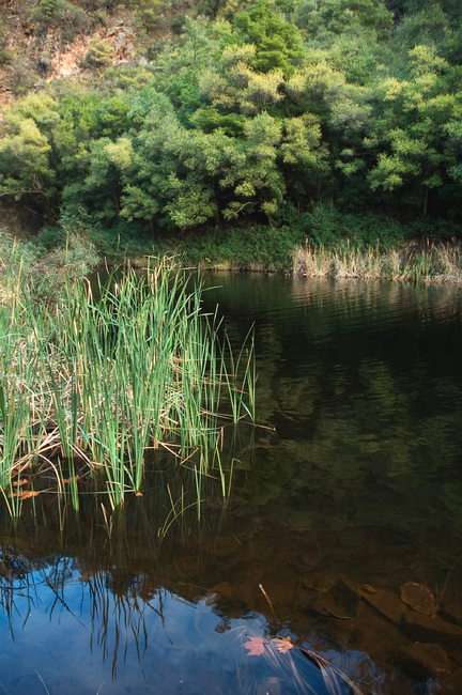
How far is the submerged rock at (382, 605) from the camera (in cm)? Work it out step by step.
Opposite edges: (360, 587), (401, 622)
Actual span ≈ 23.2 cm
Span in pixels = √((401 - 360)² + (622 - 587)²) = 54 px
Focal length ≈ 530 px
Depth = focal length × actual span / span in pixels = 530 × 23.2 / 54 = 227.7 cm
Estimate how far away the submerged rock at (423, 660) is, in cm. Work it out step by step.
Opposite edges: (401, 647), (451, 670)
Actual span ≈ 20.5 cm
Span in pixels = √((451 - 401)² + (670 - 647)²) = 55 px
Depth = focal length × actual span / span in pixels = 530 × 20.5 / 55 = 197.5 cm
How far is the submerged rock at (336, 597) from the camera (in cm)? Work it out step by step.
Opposite edges: (313, 604), (359, 604)
Actual span ≈ 19.6 cm
Span in pixels = 359 - 313 = 46 px
Depth = focal length × actual span / span in pixels = 530 × 19.6 / 46 = 225.8 cm
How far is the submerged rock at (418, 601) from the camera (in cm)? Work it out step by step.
Opposite edges: (399, 587), (437, 608)
Actual span ≈ 18.7 cm
Span in pixels = √((437 - 399)² + (608 - 587)²) = 43 px
Depth = focal length × actual span / span in pixels = 530 × 18.7 / 43 = 230.5 cm
